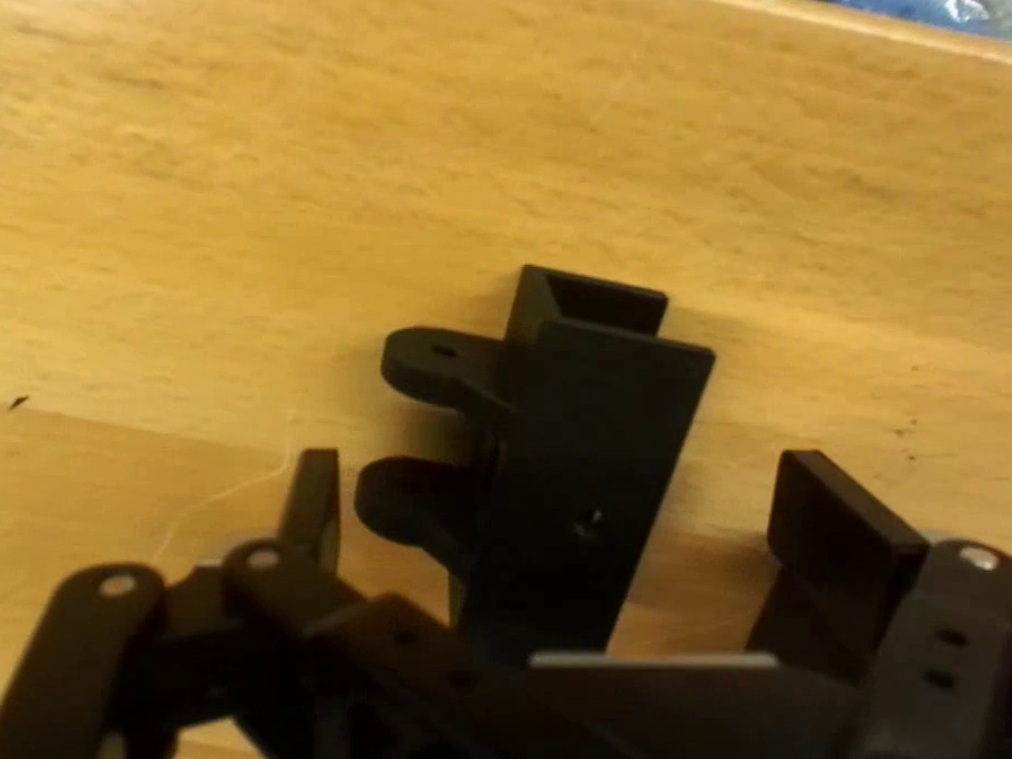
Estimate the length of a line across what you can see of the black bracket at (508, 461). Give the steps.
Physical span: about 7.4 cm
Edge pixels: (453, 613), (577, 276)
Apparent span = sqrt((577 - 453)^2 + (613 - 276)^2) = 359 px
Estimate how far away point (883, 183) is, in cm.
16.1
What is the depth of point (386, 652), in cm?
8.8
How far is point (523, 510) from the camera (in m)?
0.154
